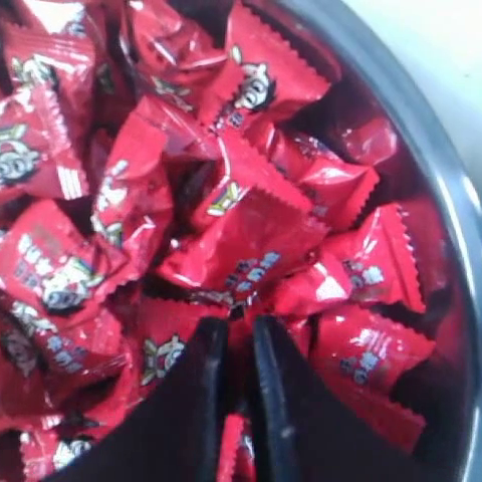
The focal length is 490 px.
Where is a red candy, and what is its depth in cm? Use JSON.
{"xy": [363, 348], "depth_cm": 13.5}
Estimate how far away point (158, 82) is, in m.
0.131
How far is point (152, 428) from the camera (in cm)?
7.1
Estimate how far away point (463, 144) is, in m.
0.145
